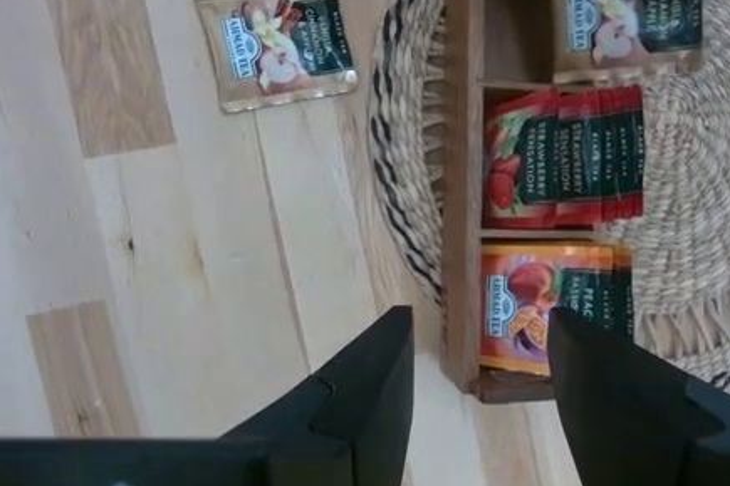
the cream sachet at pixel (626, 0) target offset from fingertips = 87 millimeters to the right, 68 millimeters up and 198 millimeters forward
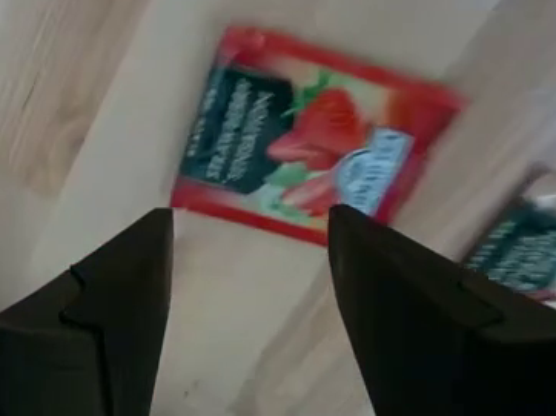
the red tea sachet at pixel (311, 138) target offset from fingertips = 22 millimeters to the right, 2 millimeters up and 55 millimeters forward
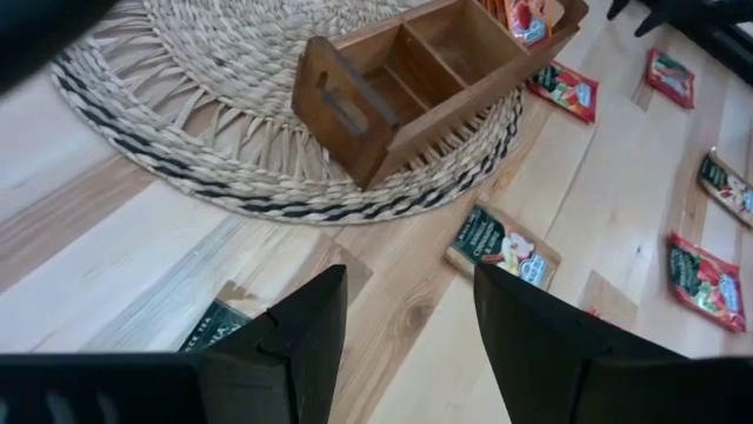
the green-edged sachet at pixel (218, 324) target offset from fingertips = 92 millimeters to the left, 62 millimeters down and 66 millimeters forward
